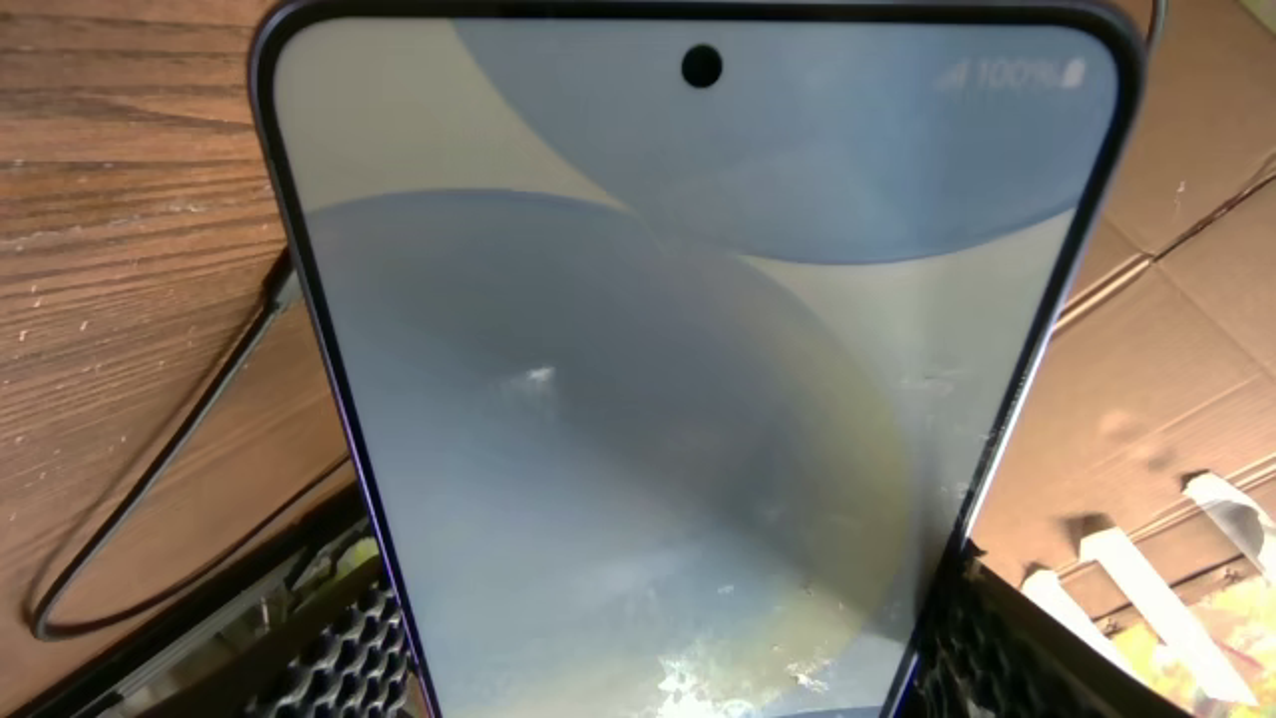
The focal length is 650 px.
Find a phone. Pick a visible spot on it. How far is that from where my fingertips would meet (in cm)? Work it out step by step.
Where the fingertips would meet: at (633, 589), depth ≈ 9.5 cm
Phone: at (688, 230), depth ≈ 6.3 cm
Forward = object depth - fingertip depth = 6.3 - 9.5 = -3.2 cm
Right of the fingertips ≈ 0.6 cm
Down from the fingertips ≈ -4.6 cm
Total distance = √(forward² + right² + down²) = √((-3.2)² + 0.6² + (-4.6)²) = 5.6 cm
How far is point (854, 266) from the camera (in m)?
0.064
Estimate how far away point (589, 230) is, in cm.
6.3
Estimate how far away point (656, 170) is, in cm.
6.1
